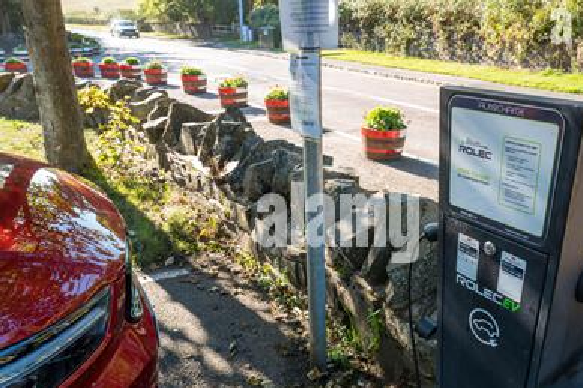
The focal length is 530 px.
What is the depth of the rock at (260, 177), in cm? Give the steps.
Edge pixels: (261, 161), (253, 201)
Actual span ~ 36.8 cm
Span in the image = sqrt((261 - 253)**2 + (201 - 161)**2) = 41 px
Distance from the camera = focal length * actual span / span in the image = 530 * 36.8 / 41 = 475.7 cm
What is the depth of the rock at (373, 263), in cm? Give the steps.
Edge pixels: (379, 247), (373, 286)
Actual span ~ 24.9 cm
Span in the image = sqrt((379 - 373)**2 + (286 - 247)**2) = 39 px
Distance from the camera = focal length * actual span / span in the image = 530 * 24.9 / 39 = 338.4 cm
